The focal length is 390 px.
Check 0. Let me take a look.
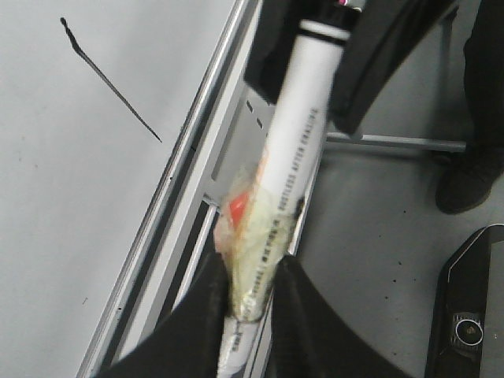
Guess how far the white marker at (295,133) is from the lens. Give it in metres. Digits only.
0.096

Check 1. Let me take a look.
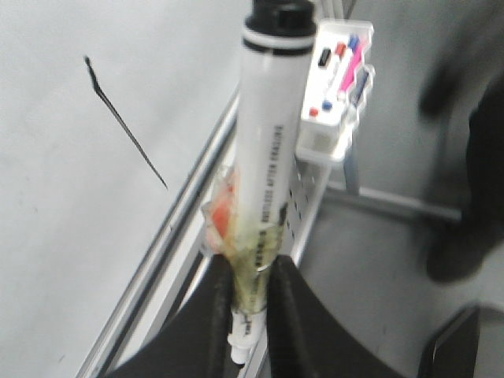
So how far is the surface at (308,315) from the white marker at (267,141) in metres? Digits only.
0.039

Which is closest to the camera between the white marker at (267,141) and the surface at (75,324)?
white marker at (267,141)

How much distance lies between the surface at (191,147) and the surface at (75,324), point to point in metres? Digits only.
0.174

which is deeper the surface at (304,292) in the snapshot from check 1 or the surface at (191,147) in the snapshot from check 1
surface at (191,147) in the snapshot from check 1

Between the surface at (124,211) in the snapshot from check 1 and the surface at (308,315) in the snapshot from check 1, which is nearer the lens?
surface at (308,315) in the snapshot from check 1

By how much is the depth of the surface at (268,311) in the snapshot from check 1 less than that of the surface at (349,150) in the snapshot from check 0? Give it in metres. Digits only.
1.042

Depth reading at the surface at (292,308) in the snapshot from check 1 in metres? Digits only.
0.084

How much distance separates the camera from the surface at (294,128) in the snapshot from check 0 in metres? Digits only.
0.096

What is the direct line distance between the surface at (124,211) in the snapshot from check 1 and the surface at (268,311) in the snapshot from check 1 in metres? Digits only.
0.225

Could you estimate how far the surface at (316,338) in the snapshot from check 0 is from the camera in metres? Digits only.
0.073

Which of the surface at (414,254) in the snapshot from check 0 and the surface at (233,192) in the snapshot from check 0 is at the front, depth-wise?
surface at (233,192) in the snapshot from check 0

